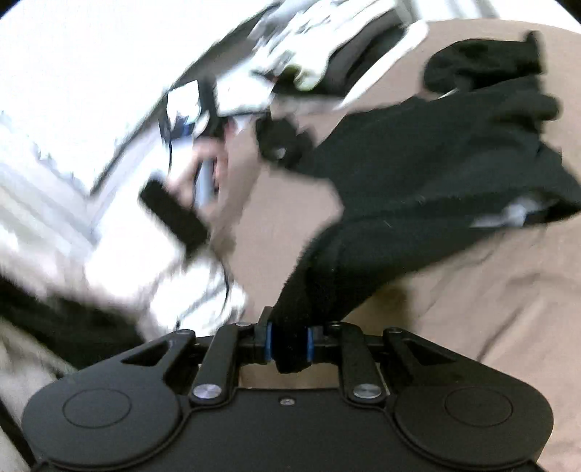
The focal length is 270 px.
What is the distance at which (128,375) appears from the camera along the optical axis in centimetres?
5.5

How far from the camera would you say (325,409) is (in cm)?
5.1

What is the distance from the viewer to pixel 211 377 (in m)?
0.06

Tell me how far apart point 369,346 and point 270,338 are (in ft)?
0.12

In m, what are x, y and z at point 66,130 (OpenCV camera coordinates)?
(-0.851, -0.462, 0.728)

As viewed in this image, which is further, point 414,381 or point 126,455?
point 414,381

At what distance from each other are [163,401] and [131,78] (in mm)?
1103

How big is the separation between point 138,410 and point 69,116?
1173 millimetres

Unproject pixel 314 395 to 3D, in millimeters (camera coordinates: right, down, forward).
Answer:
(7, 34, 56)

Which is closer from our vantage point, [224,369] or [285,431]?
[285,431]

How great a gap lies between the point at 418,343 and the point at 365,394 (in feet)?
0.12

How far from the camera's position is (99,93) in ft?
2.35

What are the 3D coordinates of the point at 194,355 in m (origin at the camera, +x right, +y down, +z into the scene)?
(-0.029, 0.035, 0.080)

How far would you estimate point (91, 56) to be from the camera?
0.62 metres

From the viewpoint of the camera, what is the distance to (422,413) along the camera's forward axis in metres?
0.04

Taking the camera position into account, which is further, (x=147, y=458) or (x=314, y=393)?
(x=314, y=393)

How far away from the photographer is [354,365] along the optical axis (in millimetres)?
67

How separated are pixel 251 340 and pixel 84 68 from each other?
1.16m

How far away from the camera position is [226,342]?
0.271ft

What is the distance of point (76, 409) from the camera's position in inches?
1.54
